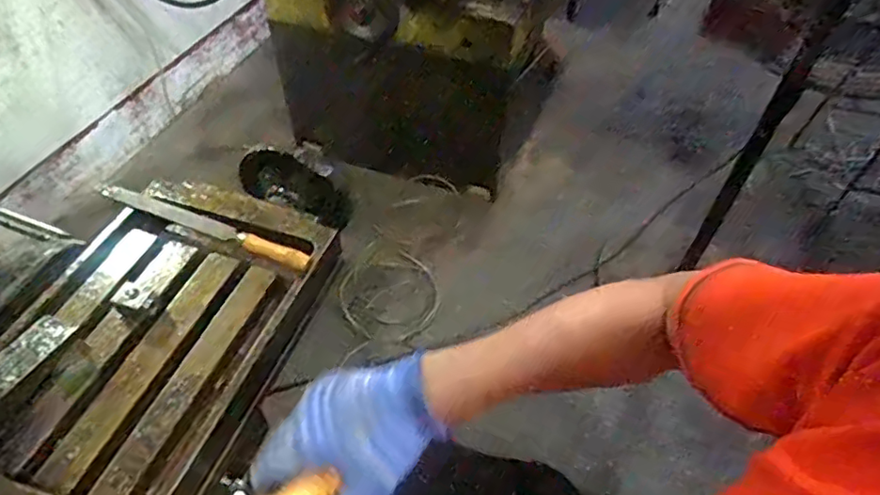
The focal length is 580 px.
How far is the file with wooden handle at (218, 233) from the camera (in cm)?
63.3
